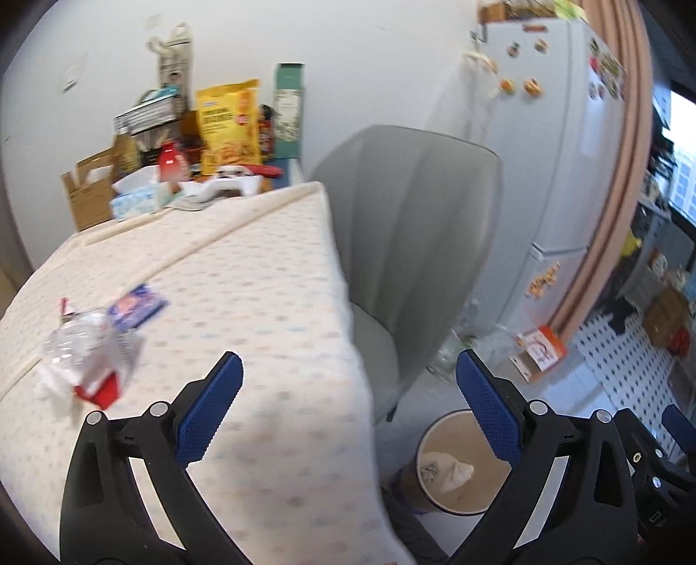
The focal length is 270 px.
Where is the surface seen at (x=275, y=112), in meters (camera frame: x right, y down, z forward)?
(-0.244, -0.555, 0.752)

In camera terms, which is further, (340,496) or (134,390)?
(134,390)

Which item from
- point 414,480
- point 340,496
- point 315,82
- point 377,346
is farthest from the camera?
point 315,82

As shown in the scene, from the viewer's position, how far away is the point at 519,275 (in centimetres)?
85.3

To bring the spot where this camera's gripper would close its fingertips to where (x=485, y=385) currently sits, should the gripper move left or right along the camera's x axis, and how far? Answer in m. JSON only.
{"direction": "right", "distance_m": 0.050}

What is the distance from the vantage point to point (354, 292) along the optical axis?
2.353ft

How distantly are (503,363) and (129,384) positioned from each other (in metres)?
1.32

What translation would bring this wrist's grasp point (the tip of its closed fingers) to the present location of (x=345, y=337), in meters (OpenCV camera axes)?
(-0.002, 0.023, 0.124)

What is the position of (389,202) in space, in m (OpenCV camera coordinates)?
(0.095, -0.172, 0.586)

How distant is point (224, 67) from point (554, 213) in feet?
4.05

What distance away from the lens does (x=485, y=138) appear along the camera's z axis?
0.84 m

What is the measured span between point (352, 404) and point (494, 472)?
553 millimetres

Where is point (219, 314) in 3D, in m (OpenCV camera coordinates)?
(-0.136, 0.039, 0.260)

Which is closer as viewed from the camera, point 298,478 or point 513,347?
point 298,478

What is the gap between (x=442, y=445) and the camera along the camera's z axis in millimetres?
576

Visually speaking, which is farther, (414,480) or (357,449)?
(414,480)

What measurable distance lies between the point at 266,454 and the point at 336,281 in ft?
0.72

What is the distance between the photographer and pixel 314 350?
0.23 meters

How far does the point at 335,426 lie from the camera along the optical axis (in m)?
0.18

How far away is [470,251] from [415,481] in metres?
0.44

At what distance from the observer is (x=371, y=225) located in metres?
0.62

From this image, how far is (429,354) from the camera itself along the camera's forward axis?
481 mm

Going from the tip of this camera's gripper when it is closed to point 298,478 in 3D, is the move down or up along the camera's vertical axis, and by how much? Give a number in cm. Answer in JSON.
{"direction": "down", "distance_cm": 10.0}

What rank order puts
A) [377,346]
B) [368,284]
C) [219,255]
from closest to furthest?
[219,255], [377,346], [368,284]

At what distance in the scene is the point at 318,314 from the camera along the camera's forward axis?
0.892ft

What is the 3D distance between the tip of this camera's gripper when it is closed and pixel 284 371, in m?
0.11

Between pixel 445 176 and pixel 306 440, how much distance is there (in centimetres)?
49.2
